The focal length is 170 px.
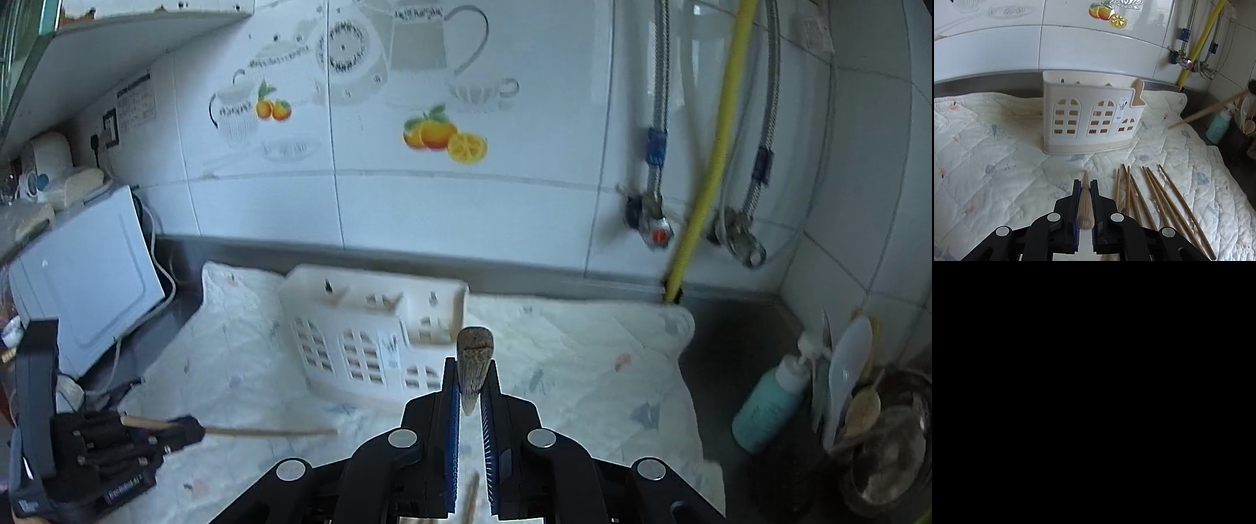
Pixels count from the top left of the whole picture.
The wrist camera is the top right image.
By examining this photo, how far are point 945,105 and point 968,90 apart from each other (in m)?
0.073

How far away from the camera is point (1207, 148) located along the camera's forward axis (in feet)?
1.394

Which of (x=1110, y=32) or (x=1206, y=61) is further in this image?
(x=1206, y=61)

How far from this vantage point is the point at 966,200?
0.183 m

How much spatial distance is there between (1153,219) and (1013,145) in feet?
0.957

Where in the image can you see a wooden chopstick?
[1085, 206]

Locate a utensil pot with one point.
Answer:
(1235, 141)

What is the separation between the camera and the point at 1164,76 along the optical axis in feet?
1.590

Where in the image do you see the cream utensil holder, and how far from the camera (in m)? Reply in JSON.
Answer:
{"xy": [1090, 119], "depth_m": 0.282}

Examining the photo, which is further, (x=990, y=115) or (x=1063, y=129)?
(x=990, y=115)

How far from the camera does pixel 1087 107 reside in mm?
264

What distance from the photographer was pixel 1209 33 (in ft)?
1.250

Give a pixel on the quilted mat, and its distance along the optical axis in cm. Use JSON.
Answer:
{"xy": [990, 162], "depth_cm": 25.4}

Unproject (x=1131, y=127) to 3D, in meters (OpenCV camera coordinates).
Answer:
(0.076, -0.006, 0.337)

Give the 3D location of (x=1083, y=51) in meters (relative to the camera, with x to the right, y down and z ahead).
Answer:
(-0.025, -0.193, 0.369)

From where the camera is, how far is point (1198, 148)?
1.387ft

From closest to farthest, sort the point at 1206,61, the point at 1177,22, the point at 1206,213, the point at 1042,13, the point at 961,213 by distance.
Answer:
1. the point at 961,213
2. the point at 1206,213
3. the point at 1042,13
4. the point at 1177,22
5. the point at 1206,61

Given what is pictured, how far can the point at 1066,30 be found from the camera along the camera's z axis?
0.323 meters

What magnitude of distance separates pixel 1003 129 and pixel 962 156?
0.113 metres

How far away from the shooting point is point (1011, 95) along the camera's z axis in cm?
34.6

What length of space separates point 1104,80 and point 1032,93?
17.2cm
